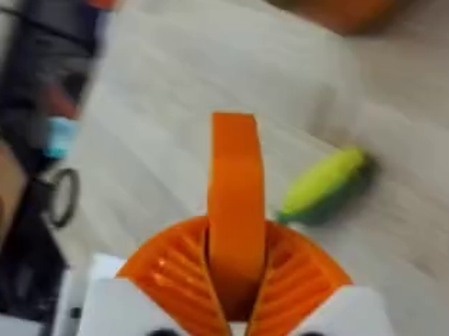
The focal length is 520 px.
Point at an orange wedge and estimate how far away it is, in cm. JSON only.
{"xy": [236, 183], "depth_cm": 15.3}
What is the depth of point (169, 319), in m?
0.13
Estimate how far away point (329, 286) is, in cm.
14.2
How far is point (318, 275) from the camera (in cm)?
14.5
